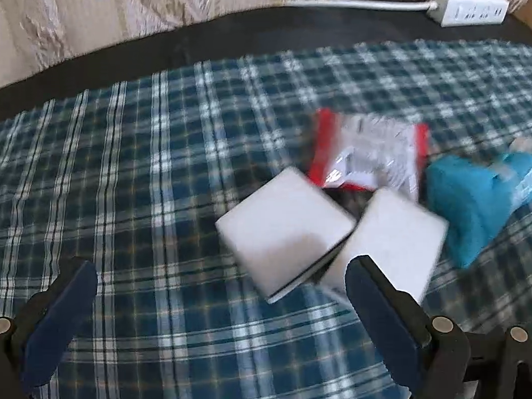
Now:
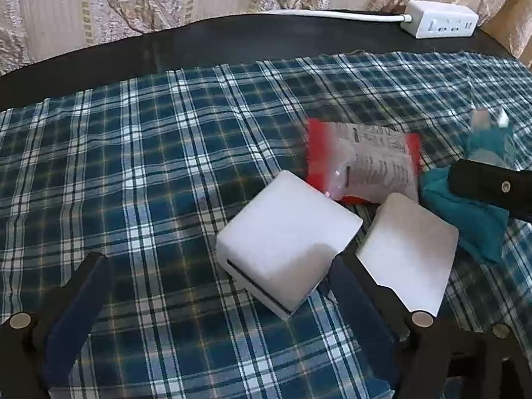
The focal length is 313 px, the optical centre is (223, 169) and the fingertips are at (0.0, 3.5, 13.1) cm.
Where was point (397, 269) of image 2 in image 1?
[385, 258]
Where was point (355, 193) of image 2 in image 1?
[355, 181]
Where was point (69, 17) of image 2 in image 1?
[104, 15]
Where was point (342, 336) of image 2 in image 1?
[328, 311]
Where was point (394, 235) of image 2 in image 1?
[384, 227]
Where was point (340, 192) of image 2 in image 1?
[340, 180]
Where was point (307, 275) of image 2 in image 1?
[299, 261]
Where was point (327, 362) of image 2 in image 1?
[313, 333]
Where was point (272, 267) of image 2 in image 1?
[265, 254]
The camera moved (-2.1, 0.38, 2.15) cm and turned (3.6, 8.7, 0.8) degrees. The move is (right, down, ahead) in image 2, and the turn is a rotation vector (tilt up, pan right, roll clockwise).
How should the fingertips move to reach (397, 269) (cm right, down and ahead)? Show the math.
Same point in image 1: (385, 258)
Lens distortion: too large to triangulate
Depth ≈ 11.3 cm
Right of the camera ≈ 7.3 cm
Down from the camera ≈ 4.2 cm
Offset = (right, down, depth) − fingertips = (7.3, 4.2, 11.3) − (0.0, 3.5, 13.1) = (7.3, 0.7, -1.8) cm
Between the fingers? no
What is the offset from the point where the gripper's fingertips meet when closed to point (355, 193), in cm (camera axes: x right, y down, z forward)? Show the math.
Same point in image 1: (355, 181)
Lens distortion: small
Without the rotation = (355, 181) rotated by (-3.6, -8.7, -0.8) degrees = (303, 198)
Parallax in x = 303 − 355 = -52 px
Pixels from centre = 303 − 223 = 80 px
Depth = (focal length × move right − pixels from centre × move ahead) ÷ parallax = (313 × (-2.1) − 80 × 2.15) ÷ (-52) = (-657.3 − 172) ÷ (-52) = -829.3 ÷ (-52) = 15.9 cm
Right of the camera ≈ 7.2 cm
Down from the camera ≈ 1.3 cm
Offset = (right, down, depth) − fingertips = (7.2, 1.3, 15.9) − (0.0, 3.5, 13.1) = (7.2, -2.2, 2.8) cm
Between the fingers? no
